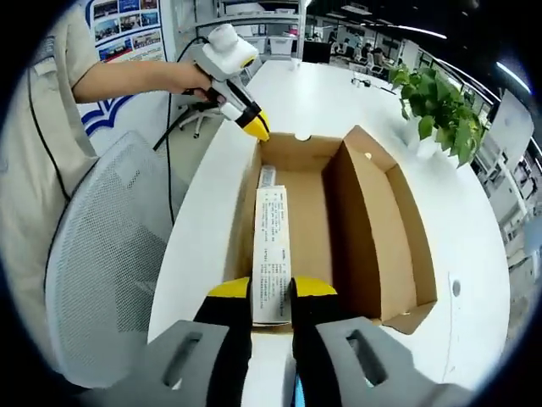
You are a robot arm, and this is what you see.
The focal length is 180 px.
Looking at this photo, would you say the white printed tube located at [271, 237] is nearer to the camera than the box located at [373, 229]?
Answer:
Yes.
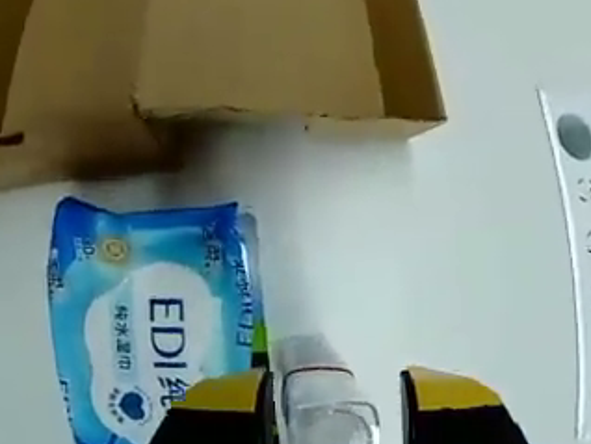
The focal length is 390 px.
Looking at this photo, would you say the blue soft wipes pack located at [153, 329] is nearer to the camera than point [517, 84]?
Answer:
Yes.
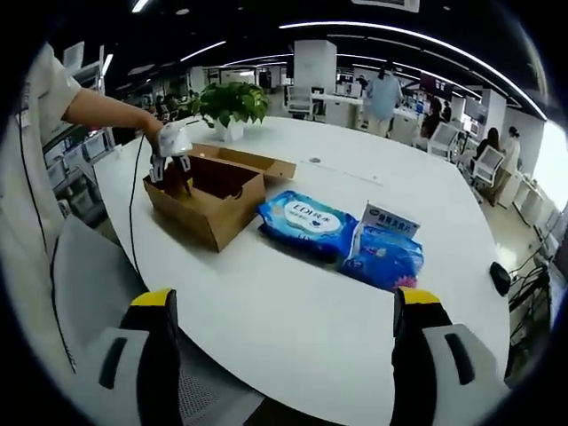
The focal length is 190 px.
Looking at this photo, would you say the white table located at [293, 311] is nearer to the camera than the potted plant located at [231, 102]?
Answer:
Yes.
